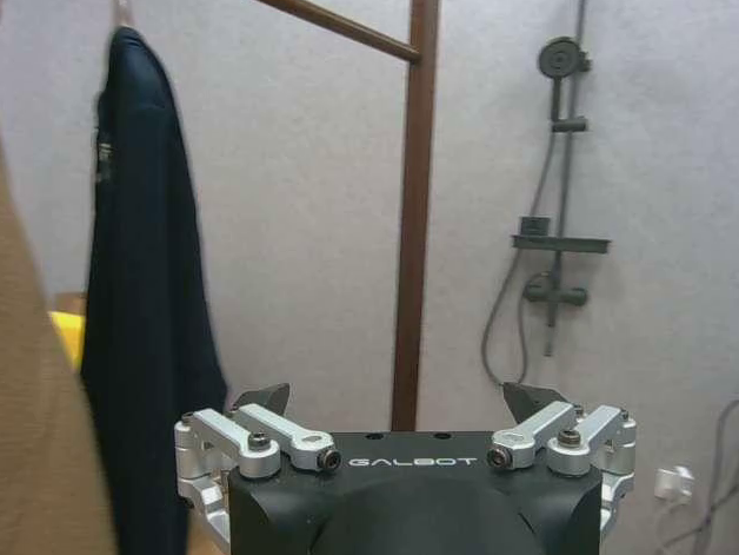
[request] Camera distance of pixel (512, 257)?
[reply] approx. 1.58 m
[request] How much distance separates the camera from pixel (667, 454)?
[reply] approx. 1.42 m
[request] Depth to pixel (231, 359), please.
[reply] approx. 2.08 m
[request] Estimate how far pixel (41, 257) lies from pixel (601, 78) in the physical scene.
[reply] approx. 2.18 m
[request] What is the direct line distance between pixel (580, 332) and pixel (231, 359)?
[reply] approx. 1.44 m
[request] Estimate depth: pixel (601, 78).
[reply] approx. 1.44 m
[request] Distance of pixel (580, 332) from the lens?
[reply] approx. 1.50 m
